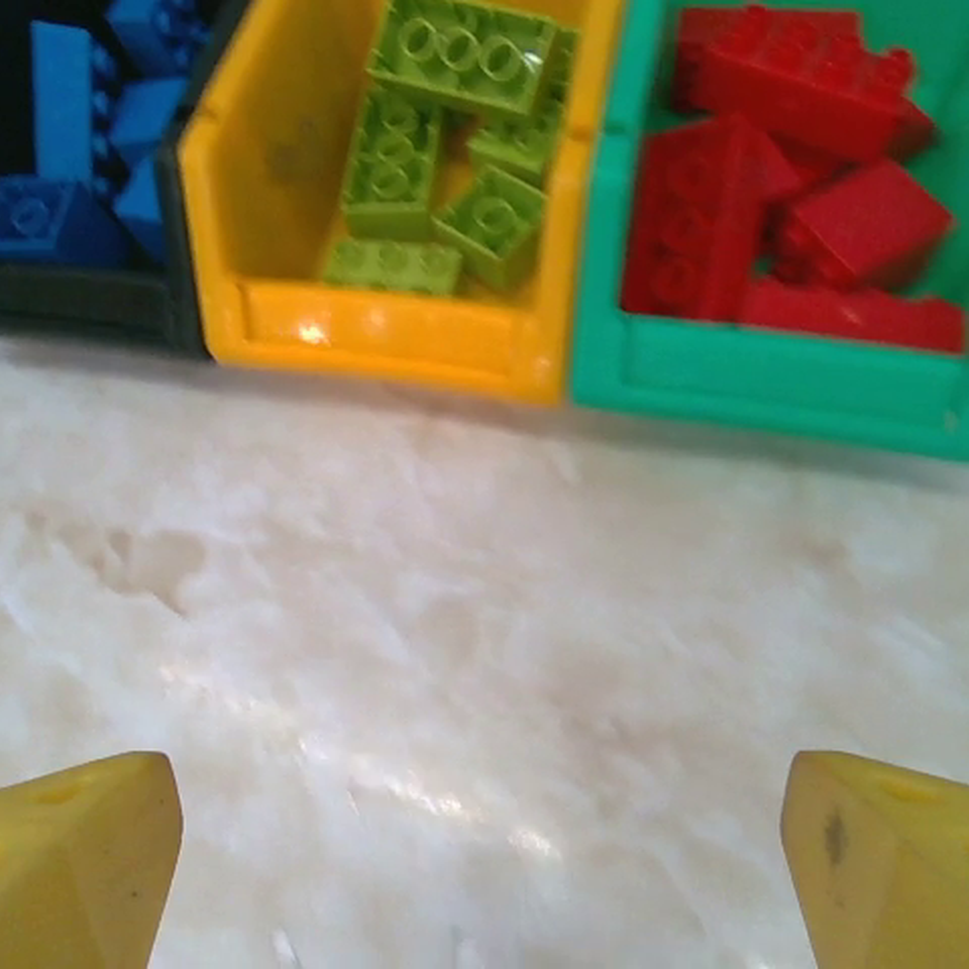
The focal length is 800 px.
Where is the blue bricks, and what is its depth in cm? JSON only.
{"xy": [53, 152], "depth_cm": 30.2}
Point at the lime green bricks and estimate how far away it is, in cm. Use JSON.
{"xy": [437, 122], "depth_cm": 30.2}
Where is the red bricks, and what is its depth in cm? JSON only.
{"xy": [780, 162], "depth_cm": 25.6}
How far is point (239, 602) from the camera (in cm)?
26.3
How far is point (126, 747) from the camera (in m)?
0.249
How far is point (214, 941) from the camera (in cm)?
22.2
